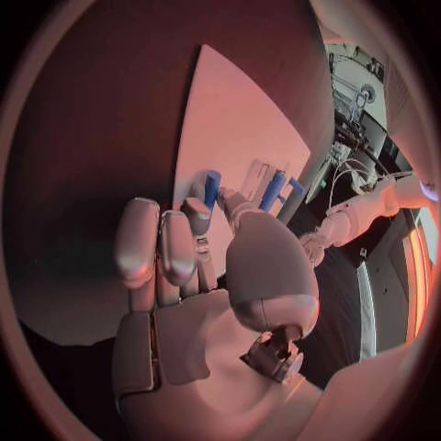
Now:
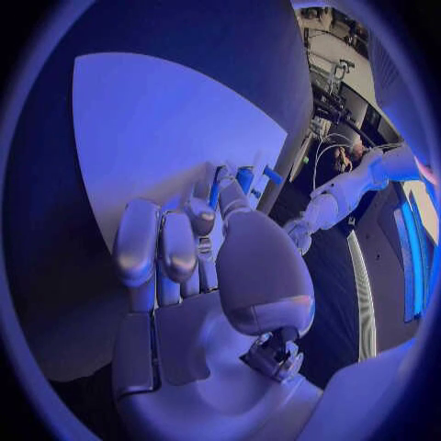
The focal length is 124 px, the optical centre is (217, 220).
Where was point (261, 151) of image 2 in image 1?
[290, 160]
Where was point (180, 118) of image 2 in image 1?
[248, 115]
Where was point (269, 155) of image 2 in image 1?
[295, 166]
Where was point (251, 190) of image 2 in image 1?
[278, 195]
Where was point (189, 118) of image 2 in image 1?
[253, 117]
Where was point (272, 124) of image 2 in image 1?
[300, 139]
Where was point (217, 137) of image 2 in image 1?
[265, 137]
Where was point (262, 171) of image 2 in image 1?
[288, 180]
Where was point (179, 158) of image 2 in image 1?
[241, 143]
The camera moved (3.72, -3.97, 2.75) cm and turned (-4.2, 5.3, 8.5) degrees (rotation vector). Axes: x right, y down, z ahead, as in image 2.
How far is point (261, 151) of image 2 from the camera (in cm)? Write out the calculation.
In image 1: (290, 160)
Lens distortion: too large to triangulate
Estimated depth ≈ 20.4 cm
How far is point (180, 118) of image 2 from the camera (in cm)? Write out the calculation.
In image 1: (248, 115)
Lens distortion: too large to triangulate
Estimated depth ≈ 8.0 cm
